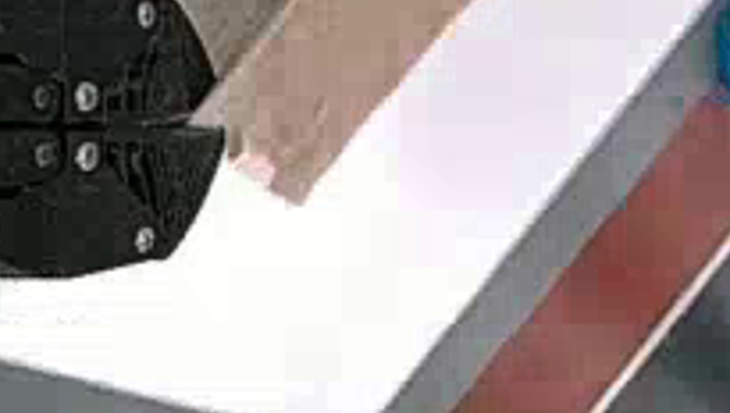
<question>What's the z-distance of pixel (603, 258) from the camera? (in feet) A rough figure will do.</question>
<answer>8 feet</answer>
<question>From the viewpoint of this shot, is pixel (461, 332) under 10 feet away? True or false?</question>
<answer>true</answer>
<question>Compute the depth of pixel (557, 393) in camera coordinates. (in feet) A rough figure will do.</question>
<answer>9 feet</answer>
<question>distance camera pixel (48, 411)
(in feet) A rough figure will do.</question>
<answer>5 feet</answer>
